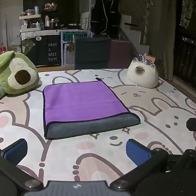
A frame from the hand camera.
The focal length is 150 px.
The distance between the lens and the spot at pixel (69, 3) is 2.16 metres.
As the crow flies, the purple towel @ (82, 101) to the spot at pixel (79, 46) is 0.95 metres.
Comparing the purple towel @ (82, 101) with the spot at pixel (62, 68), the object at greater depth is the spot at pixel (62, 68).
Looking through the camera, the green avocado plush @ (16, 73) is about 0.53 metres away.
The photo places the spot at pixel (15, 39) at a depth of 2.17 metres.
